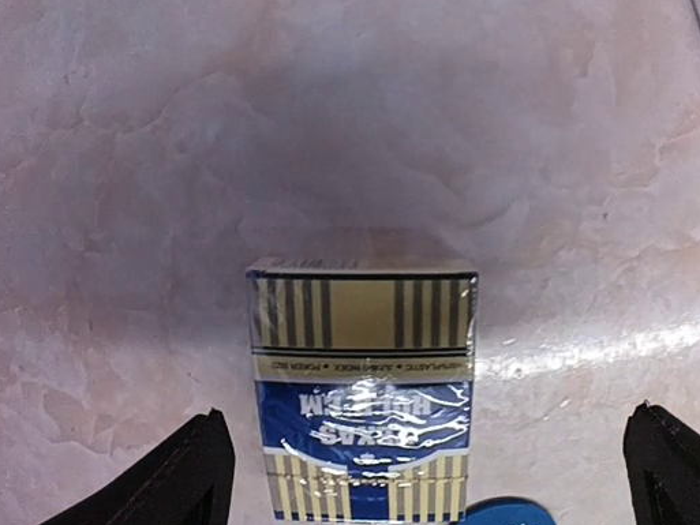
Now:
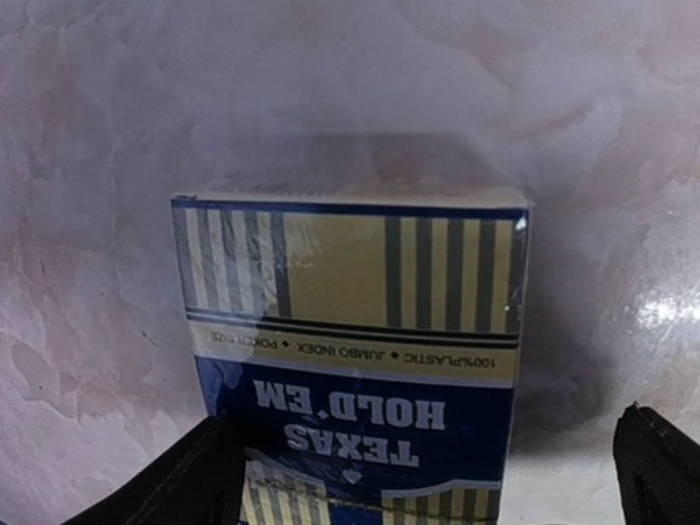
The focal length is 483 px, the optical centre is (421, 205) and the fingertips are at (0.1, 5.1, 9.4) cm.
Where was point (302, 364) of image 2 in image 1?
[336, 379]
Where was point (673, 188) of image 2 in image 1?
[563, 254]
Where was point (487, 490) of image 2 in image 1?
[460, 455]
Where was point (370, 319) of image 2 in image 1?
[383, 344]
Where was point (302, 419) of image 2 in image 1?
[333, 420]
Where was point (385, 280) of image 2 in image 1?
[394, 319]
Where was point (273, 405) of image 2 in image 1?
[313, 412]
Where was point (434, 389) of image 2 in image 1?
[424, 387]
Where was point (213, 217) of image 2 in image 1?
[279, 284]
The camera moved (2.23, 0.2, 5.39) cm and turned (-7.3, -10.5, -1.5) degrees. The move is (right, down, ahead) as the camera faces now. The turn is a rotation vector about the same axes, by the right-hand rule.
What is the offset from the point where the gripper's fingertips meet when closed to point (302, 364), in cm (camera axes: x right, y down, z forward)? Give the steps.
In image 1: (336, 379)
Lens distortion: small
Without the rotation = (336, 379) rotated by (7.3, 10.5, 1.5) degrees = (423, 309)
Shift in x = 423 - 302 = 121 px
Pixels from centre = 423 - 421 = 2 px
Depth = (focal length * move right - pixels from centre * move ahead) / shift = (483 * 2.23 - 2 * 5.39) / 121 = (1077.09 - 10.78) / 121 = 1066.31 / 121 = 8.8 cm
Right of the camera ≈ -2.3 cm
Down from the camera ≈ 3.1 cm
From the fingertips = (right, down, depth) - fingertips = (-2.3, 3.1, 8.8) - (0.1, 5.1, 9.4) = (-2.4, -2.0, -0.6) cm
If I closed now, would that point be between the fingertips? no
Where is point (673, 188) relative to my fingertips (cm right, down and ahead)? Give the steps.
In image 1: (563, 254)
Lens distortion: too large to triangulate
Depth ≈ 9.1 cm
Right of the camera ≈ 5.3 cm
Down from the camera ≈ -0.3 cm
From the fingertips = (right, down, depth) - fingertips = (5.3, -0.3, 9.1) - (0.1, 5.1, 9.4) = (5.2, -5.4, -0.3) cm
If I closed now, would that point be between the fingertips? no
